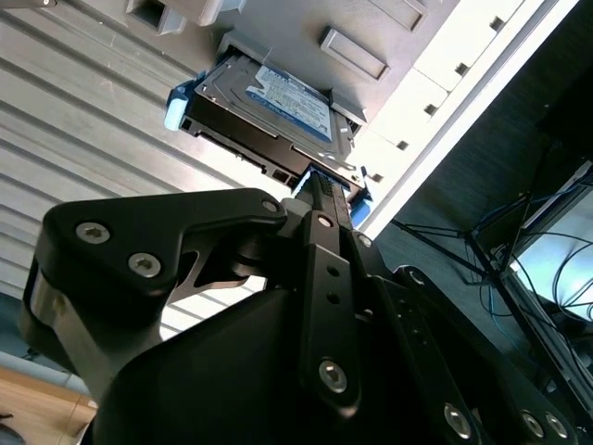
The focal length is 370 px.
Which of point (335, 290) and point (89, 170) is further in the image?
point (89, 170)

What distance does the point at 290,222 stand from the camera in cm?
12.1

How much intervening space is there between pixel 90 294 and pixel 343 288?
2.14 inches

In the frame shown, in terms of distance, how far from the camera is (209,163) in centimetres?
36.1

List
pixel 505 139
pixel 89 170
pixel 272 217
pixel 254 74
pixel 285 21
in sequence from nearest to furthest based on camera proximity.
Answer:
pixel 272 217 < pixel 254 74 < pixel 285 21 < pixel 89 170 < pixel 505 139

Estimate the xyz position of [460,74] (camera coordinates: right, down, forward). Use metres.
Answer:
(0.140, -0.124, 0.310)

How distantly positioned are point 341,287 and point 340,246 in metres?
0.032

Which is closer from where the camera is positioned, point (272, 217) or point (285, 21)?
point (272, 217)

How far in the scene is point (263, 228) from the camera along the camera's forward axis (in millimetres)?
106

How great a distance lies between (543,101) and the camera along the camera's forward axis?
107.1 cm

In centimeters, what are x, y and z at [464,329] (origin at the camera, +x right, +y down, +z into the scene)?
(4.4, 2.9, 9.6)

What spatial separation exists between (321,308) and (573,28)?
1.273 meters

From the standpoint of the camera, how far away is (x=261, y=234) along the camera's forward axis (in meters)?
0.108

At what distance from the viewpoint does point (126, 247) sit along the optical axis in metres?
0.074

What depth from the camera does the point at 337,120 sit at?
0.881 feet

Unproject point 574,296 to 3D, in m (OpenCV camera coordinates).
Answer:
(1.010, 0.275, 1.315)

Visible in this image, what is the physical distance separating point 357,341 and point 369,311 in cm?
2.1

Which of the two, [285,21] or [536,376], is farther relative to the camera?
[536,376]

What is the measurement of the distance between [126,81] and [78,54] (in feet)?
0.141

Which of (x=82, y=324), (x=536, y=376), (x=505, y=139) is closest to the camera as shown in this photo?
(x=82, y=324)

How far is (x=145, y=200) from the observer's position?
88 mm

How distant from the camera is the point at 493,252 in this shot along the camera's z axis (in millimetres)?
1340
